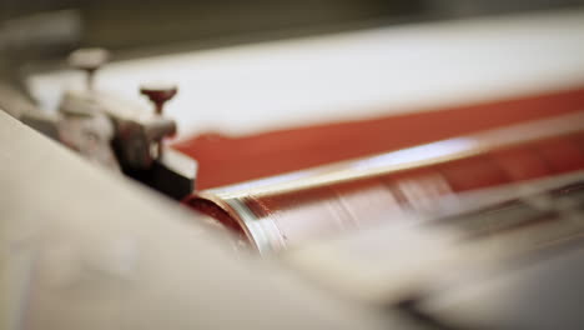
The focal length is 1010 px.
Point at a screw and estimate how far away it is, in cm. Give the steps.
Pixel: (159, 94)
Opposite edges: (140, 91), (175, 94)
Apparent span = √((175 - 140)² + (94 - 91)²) = 35 px
True span ≈ 2.0 cm
Distance = focal length · true span / apparent span = 1010 · 2.0 / 35 = 57.7 cm
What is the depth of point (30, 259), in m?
0.380
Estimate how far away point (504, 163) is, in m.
0.587
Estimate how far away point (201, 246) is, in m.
0.350
